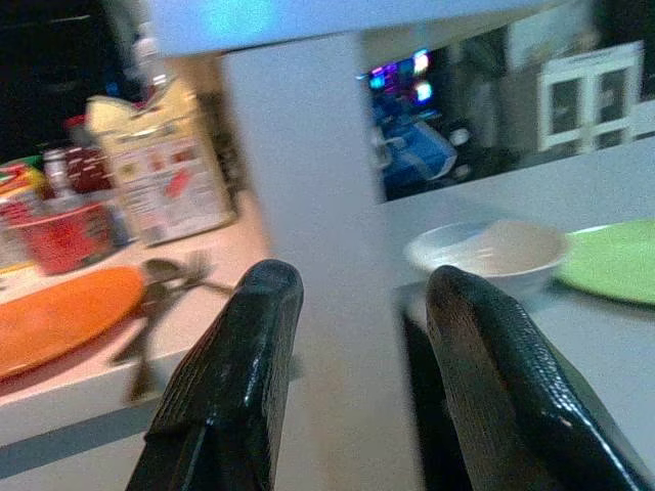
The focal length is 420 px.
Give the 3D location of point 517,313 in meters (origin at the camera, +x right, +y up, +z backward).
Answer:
(0.032, -0.012, -0.071)

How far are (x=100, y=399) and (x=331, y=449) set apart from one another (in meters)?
0.205

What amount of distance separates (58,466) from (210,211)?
0.373 m

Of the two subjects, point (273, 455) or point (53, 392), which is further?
point (53, 392)

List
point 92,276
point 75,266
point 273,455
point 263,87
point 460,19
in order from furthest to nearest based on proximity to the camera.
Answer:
point 75,266
point 92,276
point 460,19
point 263,87
point 273,455

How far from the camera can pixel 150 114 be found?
0.608 meters

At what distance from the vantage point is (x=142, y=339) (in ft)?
1.113

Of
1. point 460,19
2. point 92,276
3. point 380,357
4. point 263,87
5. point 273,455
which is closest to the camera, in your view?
point 273,455

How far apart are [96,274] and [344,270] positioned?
33.3cm

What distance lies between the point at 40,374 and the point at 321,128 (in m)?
0.283

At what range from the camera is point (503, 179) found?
0.917 metres

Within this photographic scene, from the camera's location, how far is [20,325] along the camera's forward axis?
0.405 meters

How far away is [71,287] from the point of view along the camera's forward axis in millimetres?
473

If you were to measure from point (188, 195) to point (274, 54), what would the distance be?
39.1 cm

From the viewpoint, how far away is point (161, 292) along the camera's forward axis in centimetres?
41.3

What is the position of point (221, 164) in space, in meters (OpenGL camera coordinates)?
(-0.174, 0.127, -0.647)

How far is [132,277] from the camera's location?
450 mm

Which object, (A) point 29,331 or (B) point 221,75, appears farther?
(A) point 29,331

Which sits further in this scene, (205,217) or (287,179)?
(205,217)

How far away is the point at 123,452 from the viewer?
1.133 feet

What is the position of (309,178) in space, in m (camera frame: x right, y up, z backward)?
(-0.017, 0.047, -0.293)

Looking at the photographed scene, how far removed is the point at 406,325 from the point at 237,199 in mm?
360

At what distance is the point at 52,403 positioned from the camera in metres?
0.299
